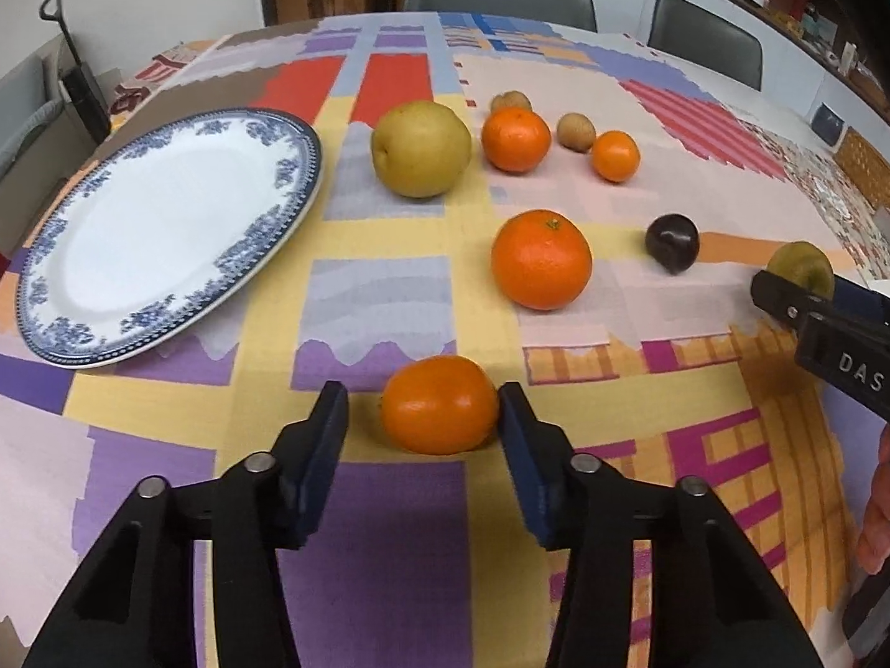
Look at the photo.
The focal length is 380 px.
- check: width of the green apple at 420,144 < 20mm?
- no
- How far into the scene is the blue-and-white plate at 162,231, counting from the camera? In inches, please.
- Estimated at 6.8in.
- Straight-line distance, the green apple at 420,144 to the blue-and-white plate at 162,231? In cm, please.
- Around 14.5cm.
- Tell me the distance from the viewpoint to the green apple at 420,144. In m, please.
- The depth is 0.160m.
